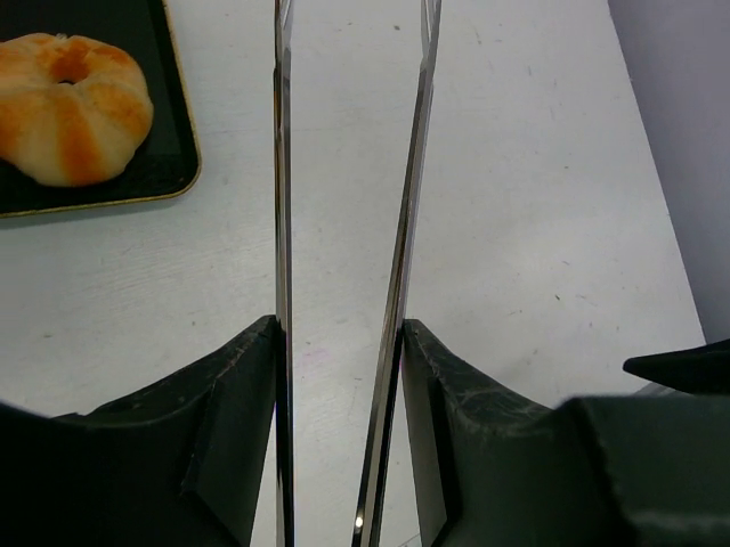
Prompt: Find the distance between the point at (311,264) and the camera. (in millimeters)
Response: 392 millimeters.

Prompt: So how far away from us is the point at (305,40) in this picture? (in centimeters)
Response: 41.2 centimeters.

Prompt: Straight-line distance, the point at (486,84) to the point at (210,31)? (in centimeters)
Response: 30.4 centimeters.

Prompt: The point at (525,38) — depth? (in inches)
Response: 21.5 inches.

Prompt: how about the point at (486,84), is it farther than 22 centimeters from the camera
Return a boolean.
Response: True

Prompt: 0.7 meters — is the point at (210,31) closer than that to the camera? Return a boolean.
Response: True

